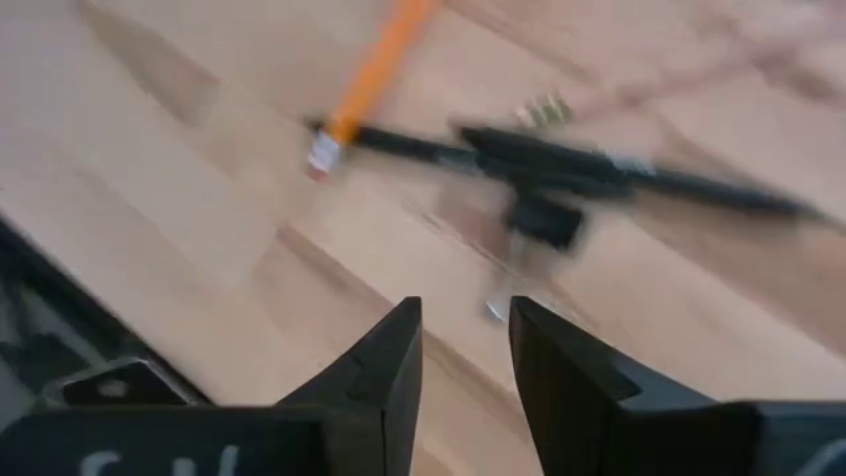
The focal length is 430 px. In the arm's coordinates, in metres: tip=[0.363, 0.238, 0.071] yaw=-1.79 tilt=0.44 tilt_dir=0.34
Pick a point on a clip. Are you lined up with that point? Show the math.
Clip: at (545, 221)
Spot straight below the gripper: (499, 283)
Offset right in the picture ≈ 0.018 m
Offset up in the picture ≈ 0.028 m
Picture right, in the arm's axes = (cos(yaw), sin(yaw)) = (cos(-1.79), sin(-1.79)) = (-0.217, -0.976)
Picture up, in the arm's axes = (-sin(yaw), cos(yaw)) = (0.976, -0.217)
Move = offset right × picture right + offset up × picture up = 0.018 × (-0.217, -0.976) + 0.028 × (0.976, -0.217) = (0.023, -0.024) m
Target = tip + move = (0.363, 0.238) + (0.023, -0.024) = (0.386, 0.214) m
Distance to move = √(0.023² + (-0.024)²) = 0.033 m
Lined up (within 0.02 m)? 0.033 ≥ 0.02, so no
